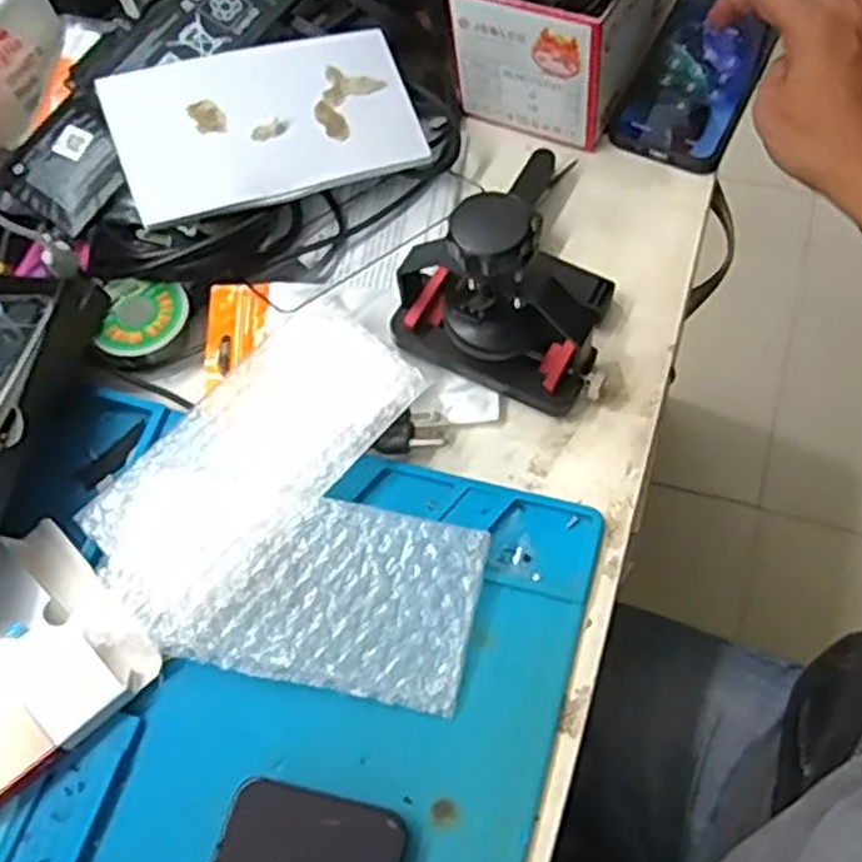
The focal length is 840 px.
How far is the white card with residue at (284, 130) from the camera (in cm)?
48.4
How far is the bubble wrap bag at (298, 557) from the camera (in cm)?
41.3
